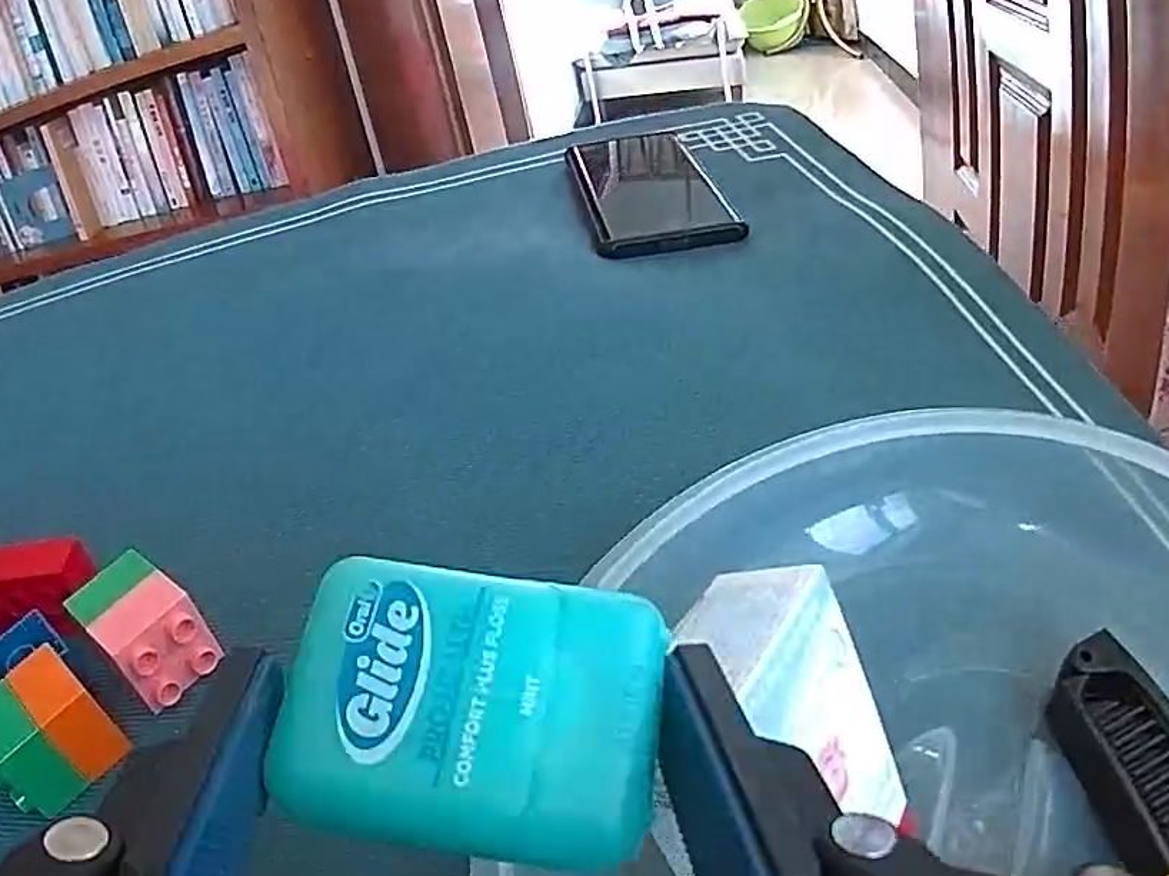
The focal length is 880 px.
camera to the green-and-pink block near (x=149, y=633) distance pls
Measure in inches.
About 9.7 inches
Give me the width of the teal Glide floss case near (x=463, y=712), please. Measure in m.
About 0.048 meters
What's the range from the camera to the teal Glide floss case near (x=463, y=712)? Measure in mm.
About 106 millimeters
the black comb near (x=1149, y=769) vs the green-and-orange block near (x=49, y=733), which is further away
The green-and-orange block
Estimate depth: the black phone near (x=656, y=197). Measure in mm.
About 450 millimeters
